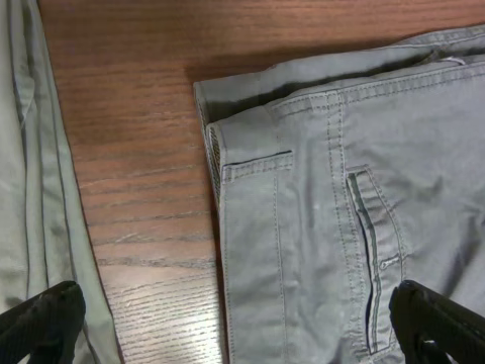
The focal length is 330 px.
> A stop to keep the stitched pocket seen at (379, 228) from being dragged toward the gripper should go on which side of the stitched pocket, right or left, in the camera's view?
Left.
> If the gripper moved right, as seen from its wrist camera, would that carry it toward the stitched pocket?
Yes.
